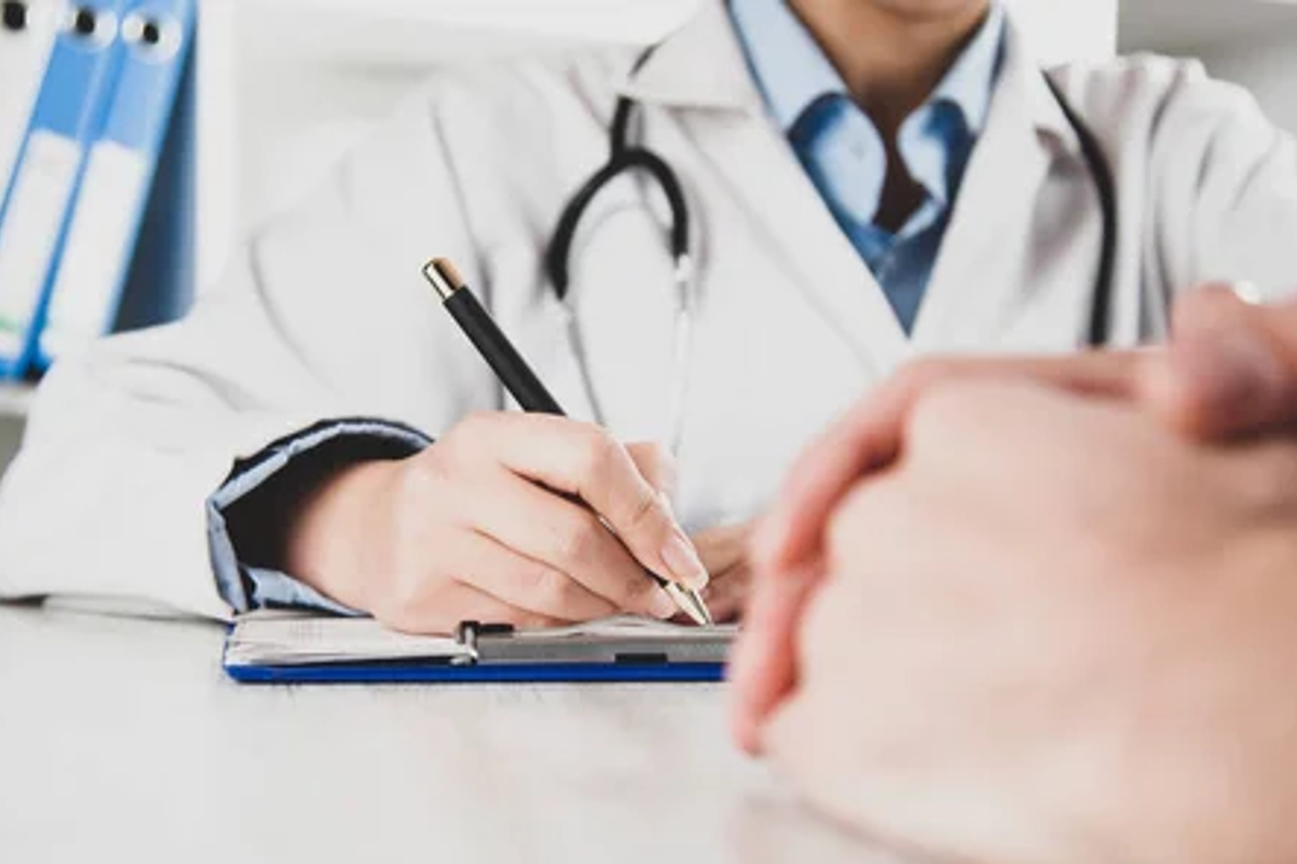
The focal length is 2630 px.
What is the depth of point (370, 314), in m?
1.080
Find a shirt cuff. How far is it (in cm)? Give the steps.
Position in the image: (279, 464)
Opposite edges: (221, 596), (367, 420)
Apparent span = √((367 - 221)² + (596 - 420)²) = 229 px
True span ≈ 7.6 cm
Distance = focal length · true span / apparent span = 2630 · 7.6 / 229 = 87.3 cm
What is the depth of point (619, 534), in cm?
76.4
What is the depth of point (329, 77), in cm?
141.7
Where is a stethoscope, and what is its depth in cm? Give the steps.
Position in the image: (686, 259)
Opposite edges: (551, 241), (1114, 224)
Apparent span = √((1114 - 551)² + (241 - 224)²) = 563 px
True span ≈ 23.5 cm
Distance = focal length · true span / apparent span = 2630 · 23.5 / 563 = 109.8 cm
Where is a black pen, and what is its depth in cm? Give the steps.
Position in the image: (525, 388)
Opposite edges: (428, 262), (704, 622)
Apparent span = √((704 - 428)² + (622 - 262)²) = 454 px
True span ≈ 14.7 cm
Distance = focal length · true span / apparent span = 2630 · 14.7 / 454 = 85.2 cm
